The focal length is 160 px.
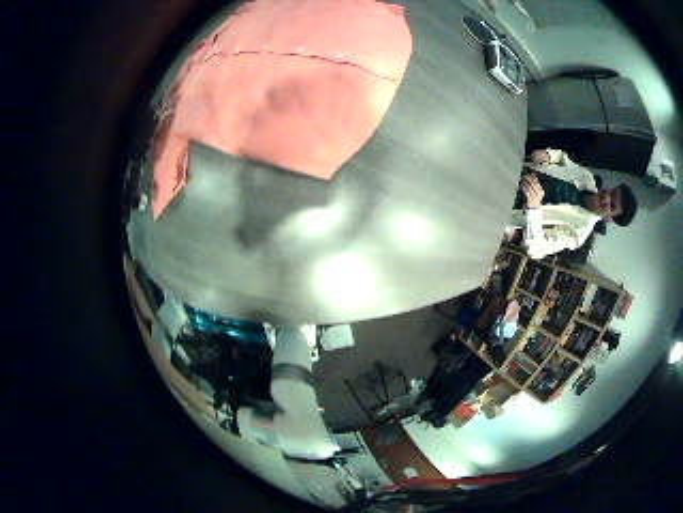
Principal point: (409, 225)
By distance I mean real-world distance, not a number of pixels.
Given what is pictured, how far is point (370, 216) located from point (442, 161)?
189mm

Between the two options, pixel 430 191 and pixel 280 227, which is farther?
pixel 430 191

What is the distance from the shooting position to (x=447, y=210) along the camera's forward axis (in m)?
0.353

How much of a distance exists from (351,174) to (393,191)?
0.264 feet

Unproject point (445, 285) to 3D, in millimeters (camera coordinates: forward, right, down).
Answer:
(408, 94, 159)

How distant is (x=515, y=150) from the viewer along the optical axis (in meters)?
0.452

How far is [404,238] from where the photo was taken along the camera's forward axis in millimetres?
316

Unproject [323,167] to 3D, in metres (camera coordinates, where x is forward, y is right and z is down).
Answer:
(0.219, -0.132, -0.089)

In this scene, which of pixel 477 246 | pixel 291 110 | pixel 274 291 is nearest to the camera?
pixel 291 110

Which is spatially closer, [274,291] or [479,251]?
[274,291]

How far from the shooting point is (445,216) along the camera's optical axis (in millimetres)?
354

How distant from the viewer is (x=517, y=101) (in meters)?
0.424

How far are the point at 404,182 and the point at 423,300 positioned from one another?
0.941 ft

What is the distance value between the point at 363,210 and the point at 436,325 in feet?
6.135

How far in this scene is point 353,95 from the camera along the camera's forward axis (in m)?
0.209

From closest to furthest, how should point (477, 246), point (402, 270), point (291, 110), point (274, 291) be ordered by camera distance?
point (291, 110), point (274, 291), point (402, 270), point (477, 246)

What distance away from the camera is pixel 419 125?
10.90 inches

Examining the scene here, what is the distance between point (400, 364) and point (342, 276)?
6.626ft

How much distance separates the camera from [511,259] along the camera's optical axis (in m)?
1.891

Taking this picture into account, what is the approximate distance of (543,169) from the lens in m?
0.744

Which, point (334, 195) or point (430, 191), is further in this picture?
point (430, 191)

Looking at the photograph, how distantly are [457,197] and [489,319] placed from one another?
51.55 inches

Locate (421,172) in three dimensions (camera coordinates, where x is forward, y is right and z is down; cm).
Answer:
(30.2, 2.3, -10.5)
